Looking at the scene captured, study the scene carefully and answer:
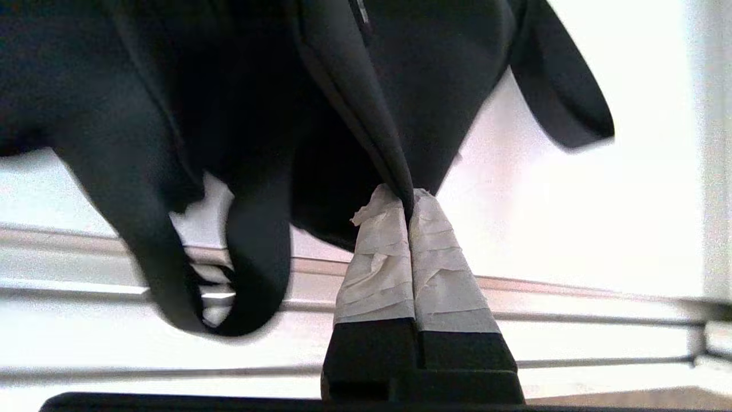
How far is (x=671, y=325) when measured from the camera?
1.340ft

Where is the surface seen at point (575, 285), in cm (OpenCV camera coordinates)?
(19.5, 6.9, 34.6)

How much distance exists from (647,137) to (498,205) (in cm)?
23.7

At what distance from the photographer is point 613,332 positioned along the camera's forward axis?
36.6cm

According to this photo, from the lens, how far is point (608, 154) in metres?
0.375

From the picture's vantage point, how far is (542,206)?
13.03 inches

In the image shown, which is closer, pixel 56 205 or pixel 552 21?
pixel 56 205

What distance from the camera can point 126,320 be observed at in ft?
0.639

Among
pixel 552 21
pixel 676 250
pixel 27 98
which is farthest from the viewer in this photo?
pixel 676 250

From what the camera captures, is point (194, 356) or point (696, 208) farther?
point (696, 208)

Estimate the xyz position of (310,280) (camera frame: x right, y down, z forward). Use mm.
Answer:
(-37, 45, 239)

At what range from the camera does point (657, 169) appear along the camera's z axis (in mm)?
412

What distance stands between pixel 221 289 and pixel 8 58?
141mm

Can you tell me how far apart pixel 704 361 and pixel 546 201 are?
0.986 ft

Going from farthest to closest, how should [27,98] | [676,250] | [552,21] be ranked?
[676,250], [552,21], [27,98]

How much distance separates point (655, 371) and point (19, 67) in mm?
563

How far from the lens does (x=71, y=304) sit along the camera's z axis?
0.185 meters

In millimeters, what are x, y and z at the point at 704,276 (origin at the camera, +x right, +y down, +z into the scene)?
(400, 77, 437)

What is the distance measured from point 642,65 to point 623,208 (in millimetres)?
169

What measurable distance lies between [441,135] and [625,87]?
11.19 inches

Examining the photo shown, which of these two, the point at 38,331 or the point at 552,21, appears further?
the point at 552,21

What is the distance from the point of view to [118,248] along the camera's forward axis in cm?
19.7

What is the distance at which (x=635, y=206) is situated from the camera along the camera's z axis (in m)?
0.390
